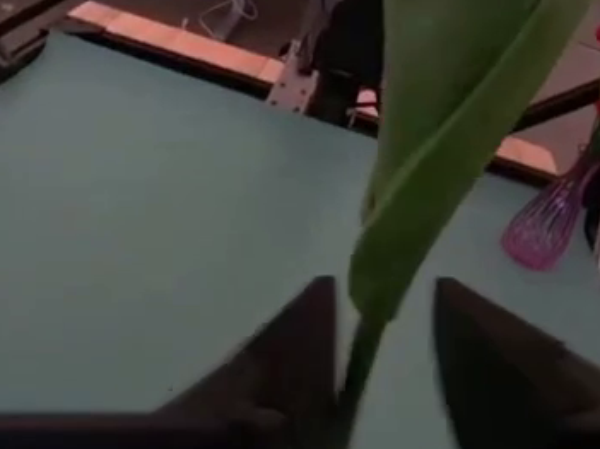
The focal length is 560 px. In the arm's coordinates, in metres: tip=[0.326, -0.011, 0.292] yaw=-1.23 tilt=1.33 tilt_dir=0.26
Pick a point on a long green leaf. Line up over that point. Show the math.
Long green leaf: at (465, 55)
Where the gripper would land: (391, 308)
Gap right in the image: about -0.006 m, ignoring height (the point only appears right of the landing spot because of the viewpoint)
Gap up in the image: about 0.000 m
Image right, in the arm's axes = (cos(yaw), sin(yaw)) = (cos(-1.23), sin(-1.23)) = (0.334, -0.942)
Image up, in the arm's axes = (-sin(yaw), cos(yaw)) = (0.942, 0.334)
Move = gap right * image right + gap up * image up = -0.006 * (0.334, -0.942) + 0.000 * (0.942, 0.334) = (-0.002, 0.006) m
Goal = tip + move = (0.326, -0.011) + (-0.002, 0.006) = (0.324, -0.005) m
Length of the move = sqrt((-0.002)^2 + 0.006^2) = 0.006 m
Already lined up (within 0.02 m)? 0.006 < 0.02, so yes
